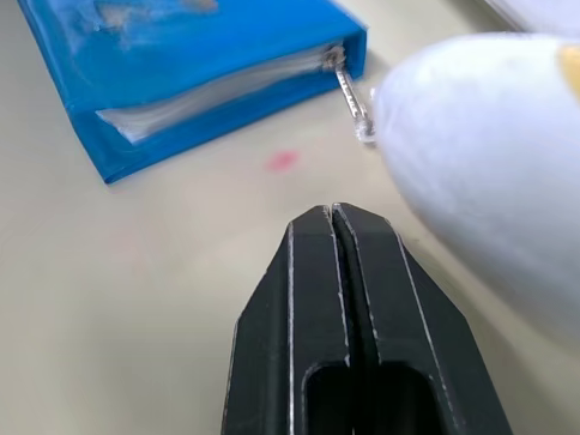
[request] Estimate the camera's range to the spot at (122, 10). Use mm.
[reply] 133 millimeters
[request] Quick one: depth of the spot at (125, 171)? Use mm.
[reply] 123 millimeters
[request] Depth of the spot at (242, 228) from the viewer? Use mm.
[reply] 115 millimeters
[request] At what distance from the camera does the spot at (229, 59) appear? Use mm.
[reply] 120 millimeters
[request] Give me the direct distance from the spot at (122, 10) to the spot at (125, 171). Use mm.
[reply] 50 millimeters
